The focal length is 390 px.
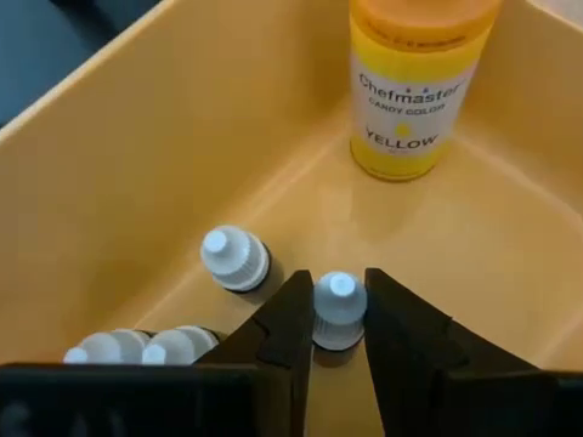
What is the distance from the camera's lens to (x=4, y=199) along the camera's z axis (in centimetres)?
9.0

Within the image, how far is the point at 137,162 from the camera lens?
4.29 inches

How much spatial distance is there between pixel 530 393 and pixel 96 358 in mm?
96

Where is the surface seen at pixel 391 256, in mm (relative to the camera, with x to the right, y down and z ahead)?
(36, 14, 140)

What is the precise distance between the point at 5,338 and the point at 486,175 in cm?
16.2

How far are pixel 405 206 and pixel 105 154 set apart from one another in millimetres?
101

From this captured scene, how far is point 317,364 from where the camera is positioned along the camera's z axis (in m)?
0.13

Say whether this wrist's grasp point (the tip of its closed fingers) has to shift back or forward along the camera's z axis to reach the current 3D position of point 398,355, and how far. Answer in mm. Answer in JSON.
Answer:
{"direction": "back", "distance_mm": 42}

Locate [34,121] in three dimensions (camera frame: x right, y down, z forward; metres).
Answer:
(-0.055, -0.021, 0.085)

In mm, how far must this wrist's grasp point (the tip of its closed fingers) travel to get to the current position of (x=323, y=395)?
41

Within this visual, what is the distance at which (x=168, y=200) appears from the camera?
4.95 inches

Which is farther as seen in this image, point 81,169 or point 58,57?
point 58,57

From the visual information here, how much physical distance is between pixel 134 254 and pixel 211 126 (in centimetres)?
4.9

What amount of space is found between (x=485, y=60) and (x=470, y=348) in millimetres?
101

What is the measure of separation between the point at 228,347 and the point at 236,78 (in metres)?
0.08

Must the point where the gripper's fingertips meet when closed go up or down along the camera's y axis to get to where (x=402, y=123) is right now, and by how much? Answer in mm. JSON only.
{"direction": "up", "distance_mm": 48}

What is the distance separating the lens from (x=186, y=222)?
137 mm

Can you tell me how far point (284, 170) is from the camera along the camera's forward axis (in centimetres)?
15.3

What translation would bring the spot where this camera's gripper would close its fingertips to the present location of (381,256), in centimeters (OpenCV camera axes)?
(2.2, -0.7, 3.1)

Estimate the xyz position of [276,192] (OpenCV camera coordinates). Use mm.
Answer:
(-6, -10, 152)

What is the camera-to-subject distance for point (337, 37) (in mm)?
132

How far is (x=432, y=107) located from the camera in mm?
107

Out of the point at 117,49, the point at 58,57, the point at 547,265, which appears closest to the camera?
the point at 117,49

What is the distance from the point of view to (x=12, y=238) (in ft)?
0.32

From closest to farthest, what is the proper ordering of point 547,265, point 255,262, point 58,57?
point 255,262 → point 547,265 → point 58,57

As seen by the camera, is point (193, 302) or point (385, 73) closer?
point (385, 73)
